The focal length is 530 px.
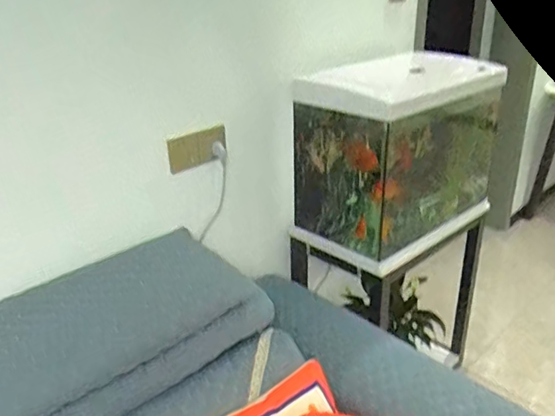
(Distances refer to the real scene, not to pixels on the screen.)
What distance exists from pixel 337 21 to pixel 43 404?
1326 mm

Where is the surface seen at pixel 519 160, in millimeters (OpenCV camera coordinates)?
(1240, -243, 2703)

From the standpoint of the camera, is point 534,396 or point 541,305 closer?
point 534,396

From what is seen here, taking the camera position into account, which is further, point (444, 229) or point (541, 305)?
point (541, 305)

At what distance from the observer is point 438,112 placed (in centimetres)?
141.9

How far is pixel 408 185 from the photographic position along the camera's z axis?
1454 millimetres

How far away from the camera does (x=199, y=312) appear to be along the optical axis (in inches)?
42.10

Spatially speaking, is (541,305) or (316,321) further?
(541,305)

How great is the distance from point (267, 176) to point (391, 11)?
75.9 centimetres

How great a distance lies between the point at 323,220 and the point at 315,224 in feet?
0.085

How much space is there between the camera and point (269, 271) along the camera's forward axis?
1574 millimetres

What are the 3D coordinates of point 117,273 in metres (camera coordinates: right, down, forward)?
(-0.322, 0.133, 1.063)

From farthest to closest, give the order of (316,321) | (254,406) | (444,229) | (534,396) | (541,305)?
(541,305), (534,396), (444,229), (316,321), (254,406)

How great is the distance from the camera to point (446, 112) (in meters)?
1.440

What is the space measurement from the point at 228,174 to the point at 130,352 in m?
0.551

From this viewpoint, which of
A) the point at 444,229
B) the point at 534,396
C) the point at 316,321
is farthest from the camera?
the point at 534,396

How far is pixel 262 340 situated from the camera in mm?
1192

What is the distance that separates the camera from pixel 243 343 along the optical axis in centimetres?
118.2

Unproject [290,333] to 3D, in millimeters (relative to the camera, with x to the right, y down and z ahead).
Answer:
(31, 298, 1254)

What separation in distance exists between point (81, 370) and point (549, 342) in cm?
186.6

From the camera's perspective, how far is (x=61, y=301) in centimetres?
97.8

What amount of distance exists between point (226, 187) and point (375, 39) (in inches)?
31.84

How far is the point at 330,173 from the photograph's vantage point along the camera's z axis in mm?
1539
